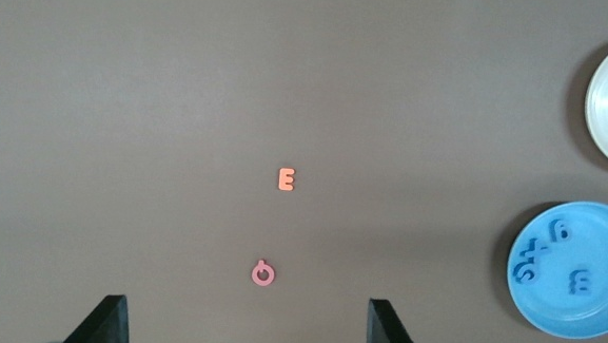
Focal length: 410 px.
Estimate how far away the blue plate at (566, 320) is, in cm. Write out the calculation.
Actual size ≈ 18.8 cm
Edge pixels: (557, 206), (557, 336)
Apparent size = 336 - 206 = 130 px
Distance from the camera = focal length * actual size / apparent size = 410 * 18.8 / 130 = 59.3 cm
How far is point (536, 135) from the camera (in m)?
0.588
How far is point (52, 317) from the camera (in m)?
0.632
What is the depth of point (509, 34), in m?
0.579
